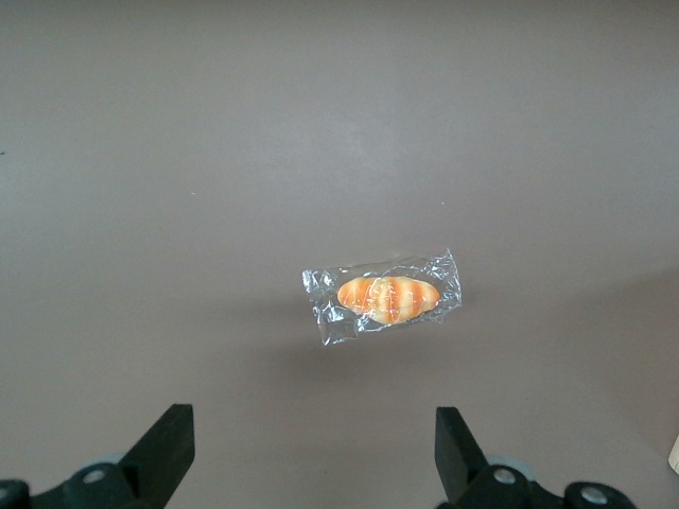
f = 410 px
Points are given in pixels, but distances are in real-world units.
The distance from the spot at pixel column 49, row 160 to the spot at pixel column 70, row 48 is 14 centimeters.
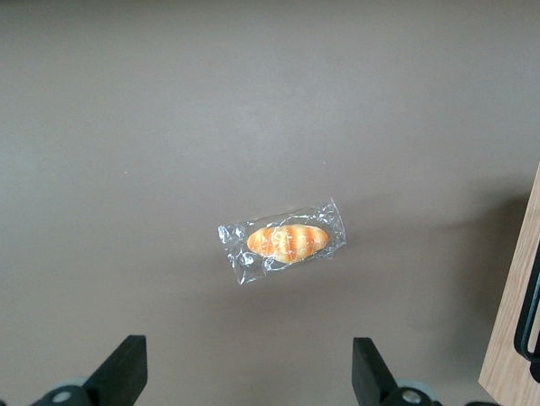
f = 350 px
The distance from the spot at pixel column 165, row 116 to the spot at pixel column 236, row 18 is 19 centimeters.
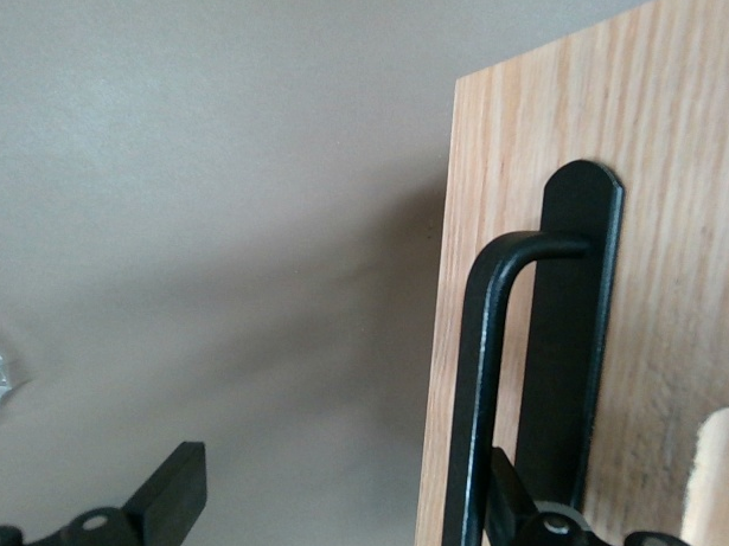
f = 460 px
The distance from the spot at pixel column 302, row 299 to the spot at pixel column 473, row 288 is 25 centimeters.
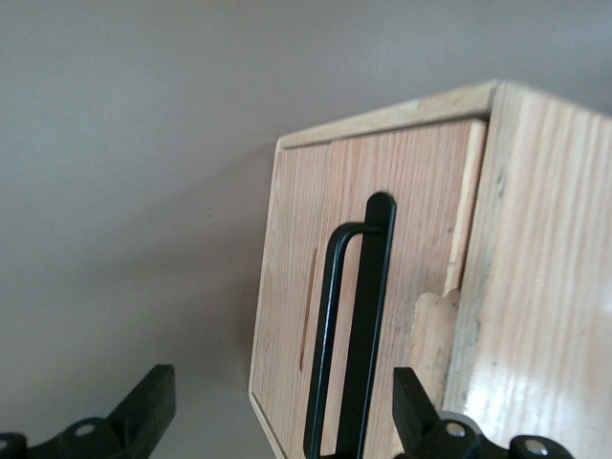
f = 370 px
The distance from the spot at pixel column 338, row 365 to the spot at pixel column 220, row 334 is 25 centimeters.
